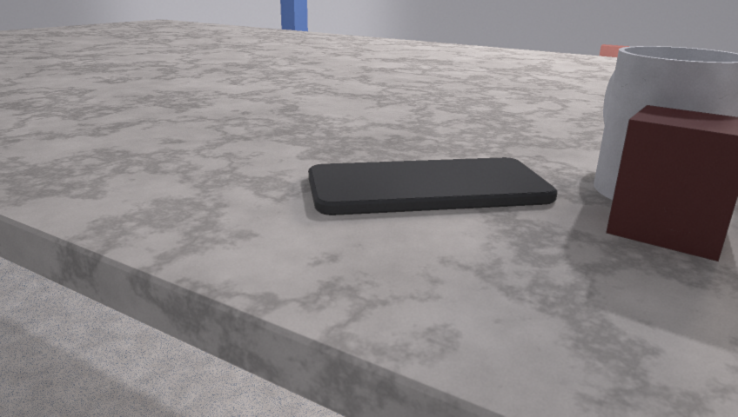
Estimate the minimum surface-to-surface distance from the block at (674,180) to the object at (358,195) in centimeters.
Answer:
approximately 3.6cm
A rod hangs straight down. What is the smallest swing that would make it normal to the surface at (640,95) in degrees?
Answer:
approximately 90 degrees
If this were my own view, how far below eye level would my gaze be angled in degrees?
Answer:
approximately 23 degrees
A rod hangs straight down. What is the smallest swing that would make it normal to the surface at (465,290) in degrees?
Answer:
approximately 0 degrees
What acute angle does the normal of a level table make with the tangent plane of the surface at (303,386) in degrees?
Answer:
approximately 0 degrees
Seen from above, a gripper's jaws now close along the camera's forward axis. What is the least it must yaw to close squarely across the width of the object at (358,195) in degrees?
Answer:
approximately 10 degrees
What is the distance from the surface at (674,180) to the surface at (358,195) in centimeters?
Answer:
approximately 16.5cm
